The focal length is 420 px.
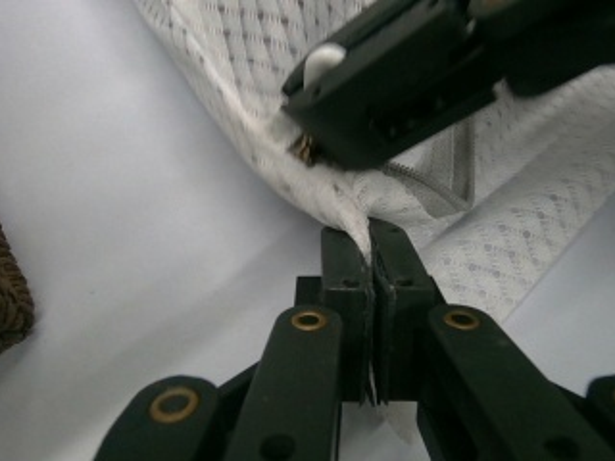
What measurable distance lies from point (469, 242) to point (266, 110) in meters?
0.07

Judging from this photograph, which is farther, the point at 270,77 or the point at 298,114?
the point at 270,77

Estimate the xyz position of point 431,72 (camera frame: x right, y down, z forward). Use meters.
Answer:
(0.022, -0.028, 0.073)

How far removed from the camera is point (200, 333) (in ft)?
0.34

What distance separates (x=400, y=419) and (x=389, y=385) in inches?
0.94

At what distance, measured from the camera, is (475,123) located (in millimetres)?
128

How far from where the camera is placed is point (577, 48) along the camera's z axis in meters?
0.06

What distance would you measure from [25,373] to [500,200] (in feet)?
0.43

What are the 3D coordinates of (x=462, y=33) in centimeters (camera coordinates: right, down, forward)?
(2.6, -3.3, 6.8)

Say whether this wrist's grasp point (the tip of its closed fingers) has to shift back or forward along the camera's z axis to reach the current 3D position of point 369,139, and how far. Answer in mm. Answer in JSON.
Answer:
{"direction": "back", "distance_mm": 27}

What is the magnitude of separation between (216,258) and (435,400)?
70 millimetres

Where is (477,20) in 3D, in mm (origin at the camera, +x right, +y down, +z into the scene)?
(27, -33, 65)

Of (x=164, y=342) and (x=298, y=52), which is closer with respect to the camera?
(x=164, y=342)

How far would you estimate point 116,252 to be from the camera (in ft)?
0.38

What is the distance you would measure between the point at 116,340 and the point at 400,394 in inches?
2.79

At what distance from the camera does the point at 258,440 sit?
0.140 ft

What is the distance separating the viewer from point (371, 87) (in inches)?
3.06

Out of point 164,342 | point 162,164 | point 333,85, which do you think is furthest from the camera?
point 162,164

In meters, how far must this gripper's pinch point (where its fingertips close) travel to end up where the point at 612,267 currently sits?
0.08

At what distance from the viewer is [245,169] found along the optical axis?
0.13 meters

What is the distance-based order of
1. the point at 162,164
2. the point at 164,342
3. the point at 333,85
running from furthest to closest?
1. the point at 162,164
2. the point at 164,342
3. the point at 333,85

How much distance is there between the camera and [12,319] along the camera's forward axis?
0.09 metres

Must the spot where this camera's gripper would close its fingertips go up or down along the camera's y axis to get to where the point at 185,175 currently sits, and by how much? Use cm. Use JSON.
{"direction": "up", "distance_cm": 2.4}

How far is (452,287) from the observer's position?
0.337 feet

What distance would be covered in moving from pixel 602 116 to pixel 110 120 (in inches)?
6.61

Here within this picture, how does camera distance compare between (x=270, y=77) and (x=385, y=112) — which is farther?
(x=270, y=77)

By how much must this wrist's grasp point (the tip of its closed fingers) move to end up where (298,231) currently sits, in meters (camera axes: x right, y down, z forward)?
(-0.014, -0.007, 0.006)
